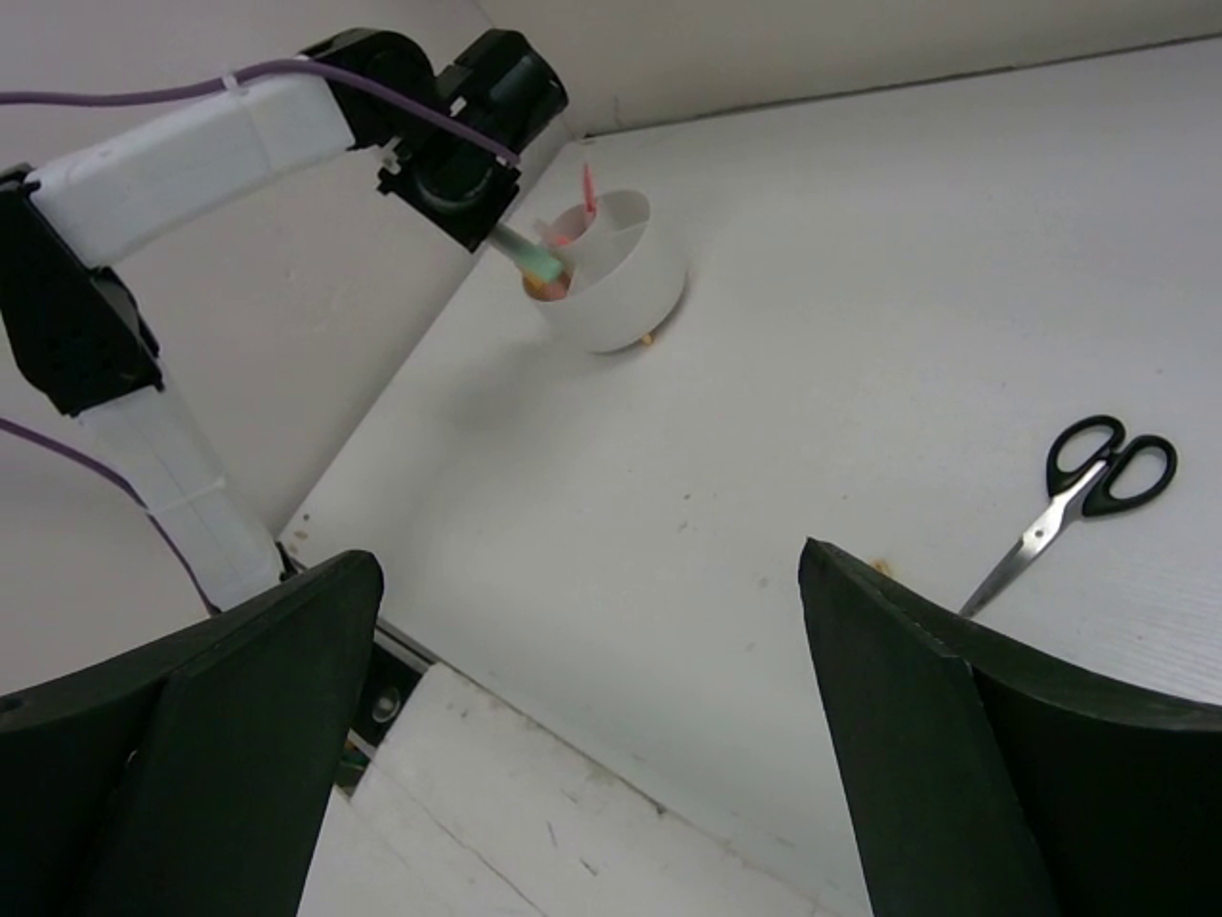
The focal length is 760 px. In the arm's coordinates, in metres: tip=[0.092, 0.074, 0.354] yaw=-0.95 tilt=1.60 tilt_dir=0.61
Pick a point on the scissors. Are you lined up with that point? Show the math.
Scissors: pixel (1079, 491)
Spot straight below the gripper: (962, 894)
Error right in the picture ≈ 0.126 m
Error up in the picture ≈ 0.194 m
Picture right, in the arm's axes = (cos(yaw), sin(yaw)) = (cos(-0.95), sin(-0.95)) = (0.582, -0.813)
Picture up, in the arm's axes = (-sin(yaw), cos(yaw)) = (0.813, 0.582)
Move = error right * picture right + error up * picture up = 0.126 * (0.582, -0.813) + 0.194 * (0.813, 0.582) = (0.231, 0.010) m
New position = tip + move = (0.092, 0.074) + (0.231, 0.010) = (0.323, 0.084) m
Distance to move = sqrt(0.231^2 + 0.010^2) = 0.231 m
Lined up (within 0.02 m)? 0.231 >= 0.02, so no
